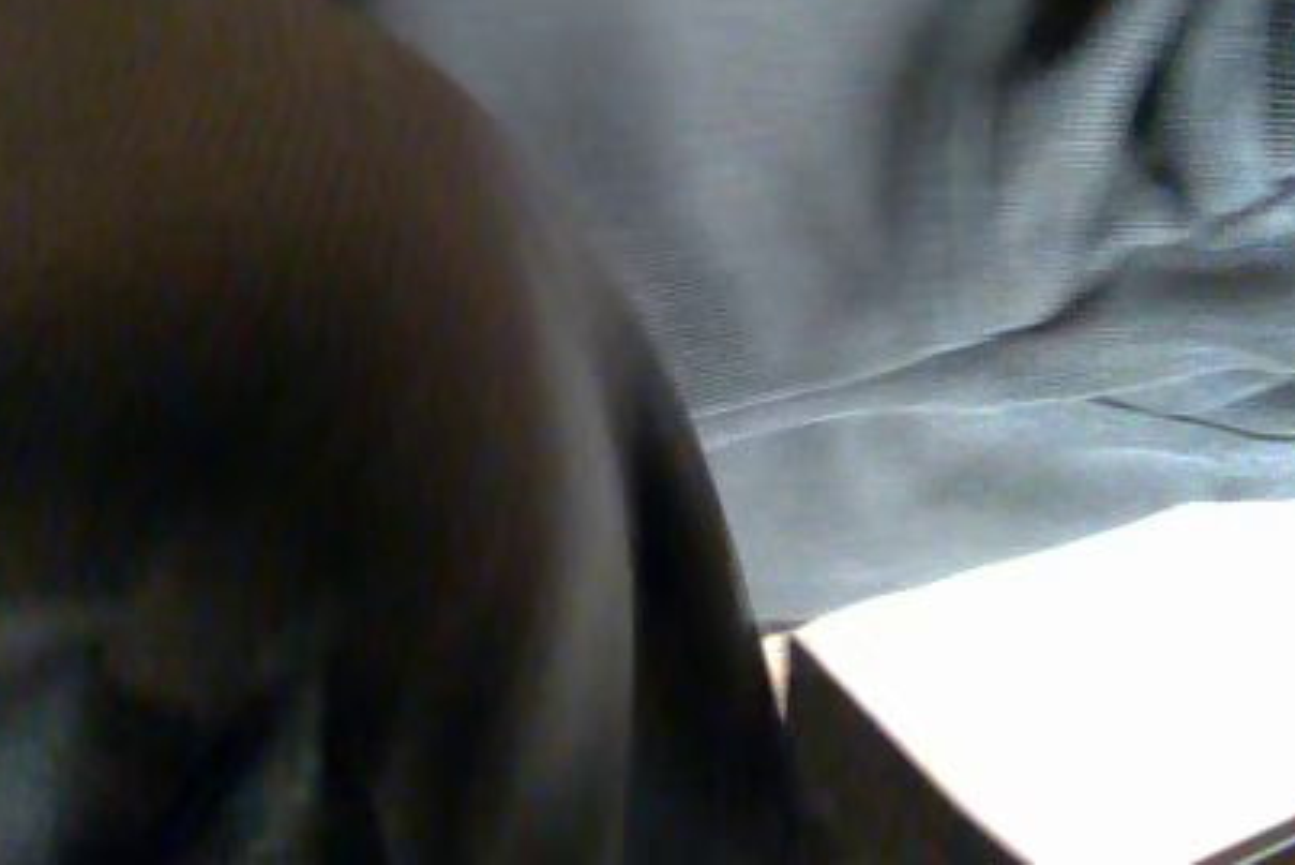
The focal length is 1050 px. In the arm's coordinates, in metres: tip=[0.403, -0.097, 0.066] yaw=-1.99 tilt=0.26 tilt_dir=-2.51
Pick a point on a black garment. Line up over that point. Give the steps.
Black garment: pixel (133, 522)
Spot straight below the gripper: (523, 496)
Offset right in the image ≈ -0.042 m
Offset up in the image ≈ -0.004 m
Image right, in the arm's axes = (cos(yaw), sin(yaw)) = (cos(-1.99), sin(-1.99)) = (-0.407, -0.913)
Image up, in the arm's axes = (-sin(yaw), cos(yaw)) = (0.913, -0.407)
Move = offset right · image right + offset up · image up = -0.042 · (-0.407, -0.913) + (-0.004) · (0.913, -0.407) = (0.013, 0.040) m
New position = tip + move = (0.403, -0.097) + (0.013, 0.040) = (0.416, -0.057) m
Length of the move = √(0.013² + 0.040²) = 0.042 m
Lined up before the move (within 0.02 m)? 0.042 ≥ 0.02, so no
